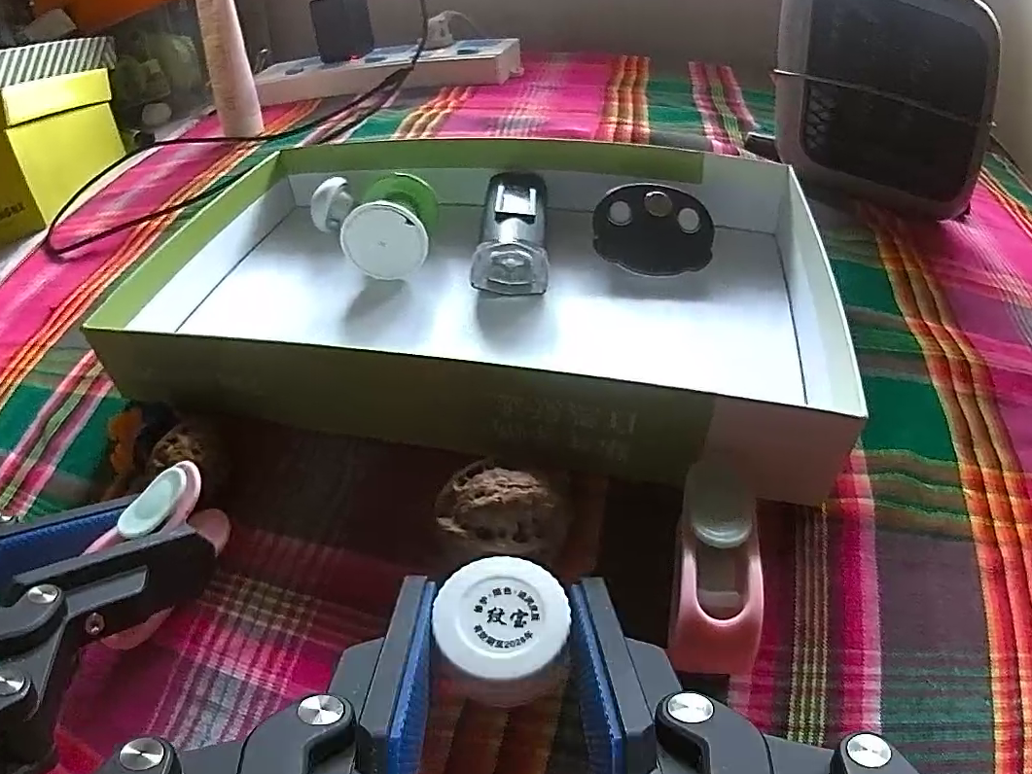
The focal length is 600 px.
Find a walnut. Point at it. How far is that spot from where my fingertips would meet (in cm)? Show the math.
Where the fingertips would meet: at (501, 610), depth ≈ 12.9 cm
Walnut: at (502, 518), depth ≈ 12.6 cm
Forward = object depth - fingertip depth = 12.6 - 12.9 = -0.3 cm
Right of the fingertips ≈ 0.0 cm
Down from the fingertips ≈ -2.1 cm
Distance = √(forward² + right² + down²) = √((-0.3)² + 0.0² + (-2.1)²) = 2.1 cm
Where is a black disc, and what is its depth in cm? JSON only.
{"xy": [653, 231], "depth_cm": 20.9}
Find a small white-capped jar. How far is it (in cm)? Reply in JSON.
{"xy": [502, 620], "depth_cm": 10.9}
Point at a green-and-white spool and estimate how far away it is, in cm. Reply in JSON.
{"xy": [385, 231], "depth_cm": 21.0}
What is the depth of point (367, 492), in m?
0.163
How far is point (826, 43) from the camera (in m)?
0.204
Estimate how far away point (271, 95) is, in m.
0.452
